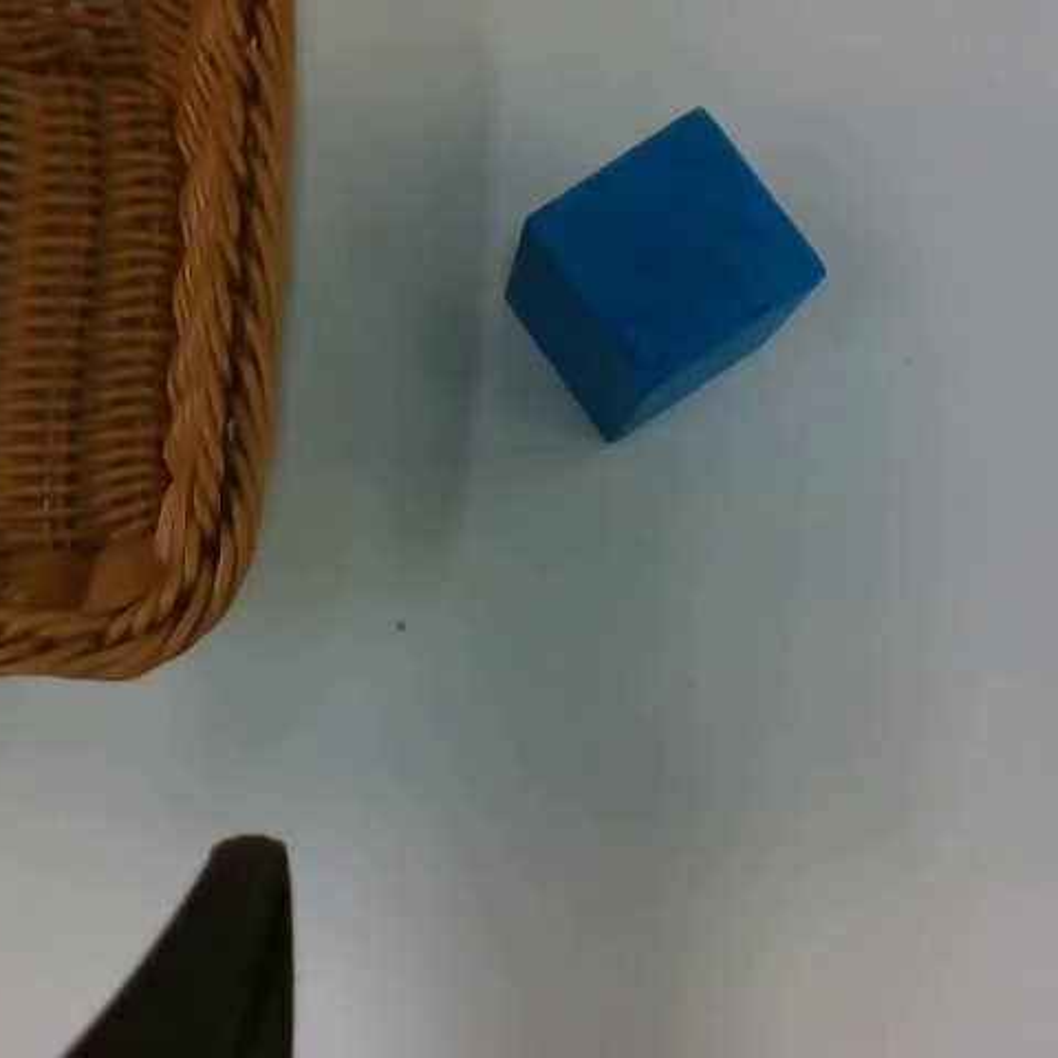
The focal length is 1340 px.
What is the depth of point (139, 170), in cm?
35.3
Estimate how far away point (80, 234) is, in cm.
35.1
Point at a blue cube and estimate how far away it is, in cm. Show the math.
Location: (662, 270)
Edges: (543, 351), (768, 192)
Apparent size = sqrt((768 - 543)**2 + (351 - 192)**2) = 276 px
Actual size ~ 6.6 cm
Distance = focal length * actual size / apparent size = 1340 * 6.6 / 276 = 32.0 cm
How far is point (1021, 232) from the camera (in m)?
0.36
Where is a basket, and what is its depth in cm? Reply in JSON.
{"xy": [210, 331], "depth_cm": 29.3}
